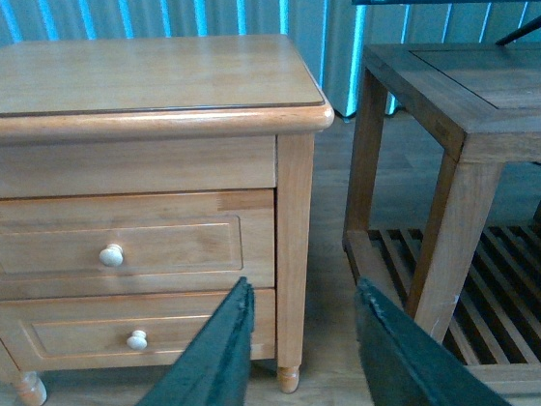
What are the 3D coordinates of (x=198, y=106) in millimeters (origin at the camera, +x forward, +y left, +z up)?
(350, 66, 88)

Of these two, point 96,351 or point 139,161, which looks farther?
point 96,351

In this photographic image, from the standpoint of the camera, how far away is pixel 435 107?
1.386 ft

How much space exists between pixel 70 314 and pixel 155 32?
48.79 inches

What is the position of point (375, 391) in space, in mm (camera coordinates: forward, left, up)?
(87, -24, -43)

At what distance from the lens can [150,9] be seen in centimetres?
138.6

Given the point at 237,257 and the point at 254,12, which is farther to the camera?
the point at 254,12

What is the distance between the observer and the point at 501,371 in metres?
0.596

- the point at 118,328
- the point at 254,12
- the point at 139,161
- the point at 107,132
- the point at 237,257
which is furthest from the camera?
the point at 254,12

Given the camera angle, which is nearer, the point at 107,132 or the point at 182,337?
the point at 107,132

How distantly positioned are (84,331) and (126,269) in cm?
13.3

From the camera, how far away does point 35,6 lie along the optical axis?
1375mm

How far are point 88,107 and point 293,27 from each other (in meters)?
1.252

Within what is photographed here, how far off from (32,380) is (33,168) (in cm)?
39.5

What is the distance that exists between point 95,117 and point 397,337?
339mm

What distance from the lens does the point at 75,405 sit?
2.032 ft

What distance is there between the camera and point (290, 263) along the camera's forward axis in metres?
0.464

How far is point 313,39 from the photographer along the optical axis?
1.459 meters

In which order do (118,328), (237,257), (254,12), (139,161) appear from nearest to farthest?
(139,161)
(237,257)
(118,328)
(254,12)

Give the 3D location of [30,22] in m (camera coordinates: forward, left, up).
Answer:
(1.407, 0.901, 0.677)

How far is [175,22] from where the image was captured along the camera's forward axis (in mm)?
1414

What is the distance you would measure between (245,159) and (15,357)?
0.451 meters

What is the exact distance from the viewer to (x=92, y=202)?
402 millimetres
